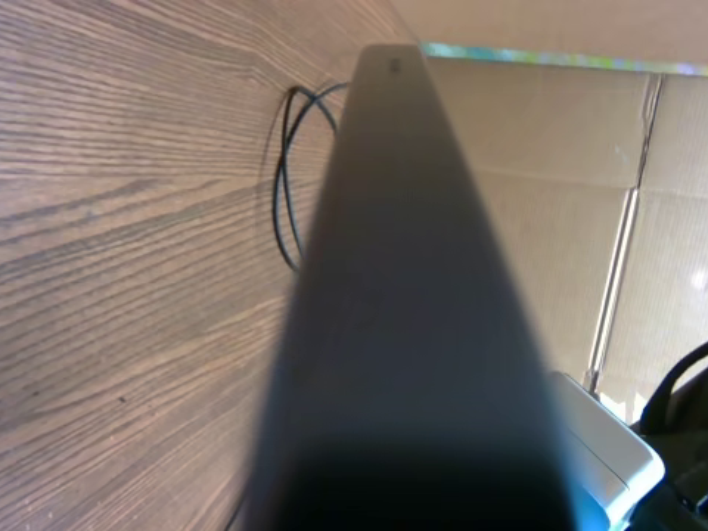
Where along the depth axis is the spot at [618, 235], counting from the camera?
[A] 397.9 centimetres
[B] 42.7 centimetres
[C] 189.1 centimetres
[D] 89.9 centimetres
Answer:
[D]
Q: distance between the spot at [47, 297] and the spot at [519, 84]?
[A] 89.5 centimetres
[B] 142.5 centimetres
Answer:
[A]
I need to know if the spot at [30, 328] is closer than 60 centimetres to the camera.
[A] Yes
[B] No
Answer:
[A]
